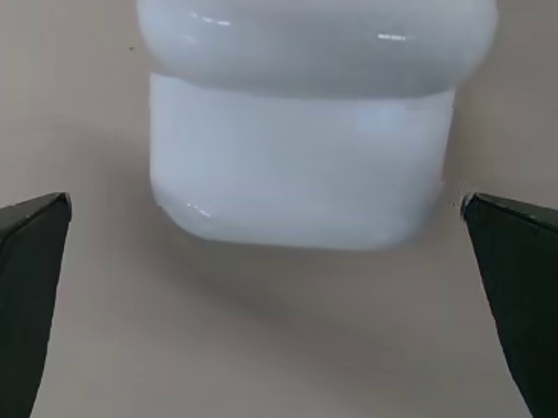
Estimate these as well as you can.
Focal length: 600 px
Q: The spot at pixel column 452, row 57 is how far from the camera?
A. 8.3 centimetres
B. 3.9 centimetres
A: A.
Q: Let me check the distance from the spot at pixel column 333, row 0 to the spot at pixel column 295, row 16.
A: 0.5 centimetres
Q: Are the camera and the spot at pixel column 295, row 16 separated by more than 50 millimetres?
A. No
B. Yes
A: B.
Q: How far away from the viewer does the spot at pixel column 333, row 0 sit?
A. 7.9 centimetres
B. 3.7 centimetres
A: A.
